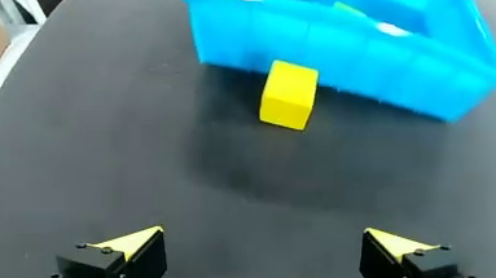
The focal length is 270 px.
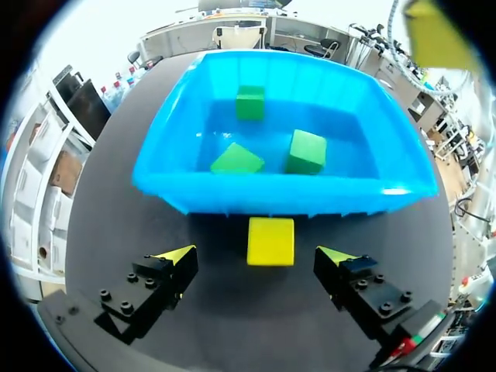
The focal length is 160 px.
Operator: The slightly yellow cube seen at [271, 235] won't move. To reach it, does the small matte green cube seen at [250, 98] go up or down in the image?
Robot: Down.
